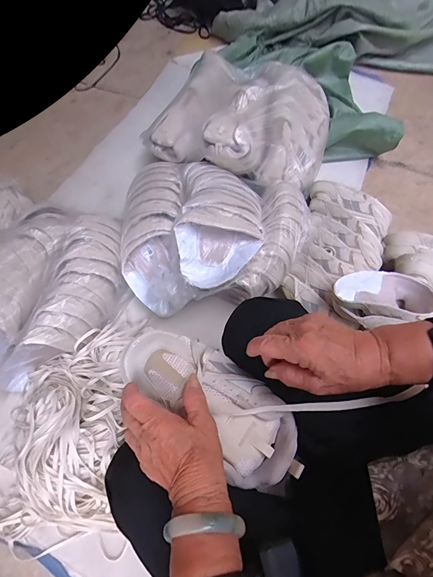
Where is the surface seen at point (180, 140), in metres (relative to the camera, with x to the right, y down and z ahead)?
(-0.094, -0.391, 0.859)

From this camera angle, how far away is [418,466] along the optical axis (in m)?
0.289

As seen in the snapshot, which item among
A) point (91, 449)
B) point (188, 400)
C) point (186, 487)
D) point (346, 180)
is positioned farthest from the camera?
point (346, 180)

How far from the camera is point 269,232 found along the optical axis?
0.722 m

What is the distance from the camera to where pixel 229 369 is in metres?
0.413

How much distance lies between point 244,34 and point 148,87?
0.376 meters

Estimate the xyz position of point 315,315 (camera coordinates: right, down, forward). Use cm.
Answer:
(9.8, 2.6, 32.1)

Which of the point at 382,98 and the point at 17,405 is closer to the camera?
the point at 17,405

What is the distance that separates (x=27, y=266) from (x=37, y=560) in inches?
23.38

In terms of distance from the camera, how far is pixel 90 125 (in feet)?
3.656

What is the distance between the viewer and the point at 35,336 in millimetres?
641

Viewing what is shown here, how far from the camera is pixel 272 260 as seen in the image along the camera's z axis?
0.694 metres

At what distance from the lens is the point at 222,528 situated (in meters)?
0.253

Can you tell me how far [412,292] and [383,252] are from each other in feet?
0.423

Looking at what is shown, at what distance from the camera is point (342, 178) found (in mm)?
1044

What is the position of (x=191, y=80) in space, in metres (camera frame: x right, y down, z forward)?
(-0.070, -0.584, 0.913)

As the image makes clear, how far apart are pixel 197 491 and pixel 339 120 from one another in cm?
107.9

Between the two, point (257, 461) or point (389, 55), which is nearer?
point (257, 461)

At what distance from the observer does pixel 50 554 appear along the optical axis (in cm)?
65.1

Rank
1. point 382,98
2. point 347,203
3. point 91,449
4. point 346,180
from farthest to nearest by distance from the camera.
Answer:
point 382,98, point 346,180, point 347,203, point 91,449

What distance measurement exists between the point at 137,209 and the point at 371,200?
574 millimetres

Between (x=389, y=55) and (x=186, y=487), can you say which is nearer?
(x=186, y=487)

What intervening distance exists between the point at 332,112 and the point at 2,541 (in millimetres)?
1356
